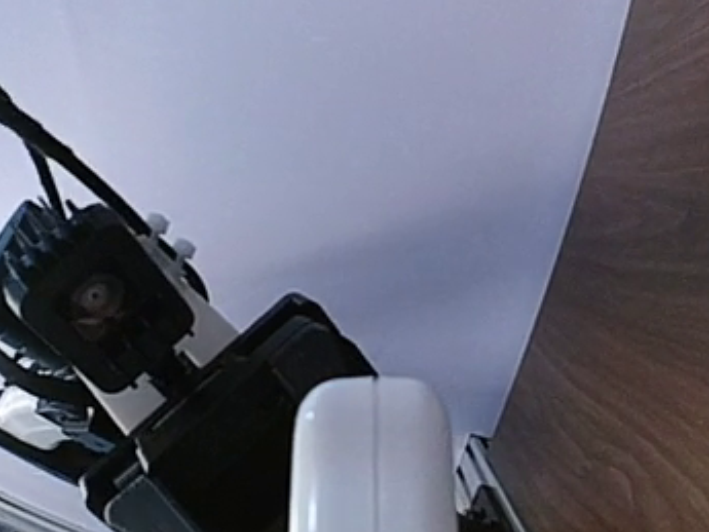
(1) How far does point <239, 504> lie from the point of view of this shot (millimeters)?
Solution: From the lens, point <239, 504> is about 210 mm away.
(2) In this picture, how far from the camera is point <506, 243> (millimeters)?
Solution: Looking through the camera, point <506, 243> is about 750 mm away.
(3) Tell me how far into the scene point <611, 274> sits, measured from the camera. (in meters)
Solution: The depth of point <611, 274> is 0.552 m.
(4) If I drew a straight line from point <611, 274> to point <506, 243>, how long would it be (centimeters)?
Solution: Measured in 3D, the distance from point <611, 274> to point <506, 243> is 20.7 cm.
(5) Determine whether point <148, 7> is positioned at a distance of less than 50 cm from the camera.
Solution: No
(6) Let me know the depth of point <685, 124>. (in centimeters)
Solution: In this image, the depth of point <685, 124> is roughly 48.4 cm.
